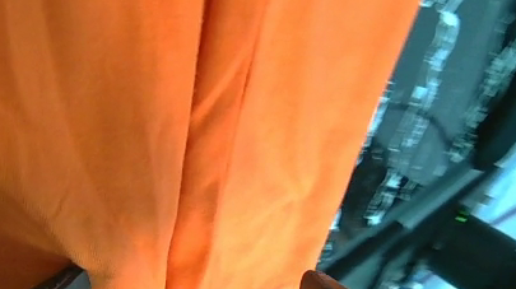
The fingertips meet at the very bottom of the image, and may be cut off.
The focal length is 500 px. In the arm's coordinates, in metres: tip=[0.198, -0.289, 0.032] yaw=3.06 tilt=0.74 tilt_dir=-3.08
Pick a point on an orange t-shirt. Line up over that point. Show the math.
Orange t-shirt: at (41, 99)
Spot straight below the gripper: (158, 255)
Error right in the picture ≈ -0.023 m
Error up in the picture ≈ 0.059 m
Picture right, in the arm's axes = (cos(yaw), sin(yaw)) = (cos(3.06), sin(3.06)) = (-0.997, 0.082)
Picture up, in the arm's axes = (-sin(yaw), cos(yaw)) = (-0.082, -0.997)
Move = error right * picture right + error up * picture up = -0.023 * (-0.997, 0.082) + 0.059 * (-0.082, -0.997) = (0.018, -0.061) m
Target = tip + move = (0.198, -0.289) + (0.018, -0.061) = (0.216, -0.350) m
Distance to move = sqrt(0.018^2 + (-0.061)^2) = 0.064 m
Lined up already (within 0.02 m)? 0.064 >= 0.02, so no
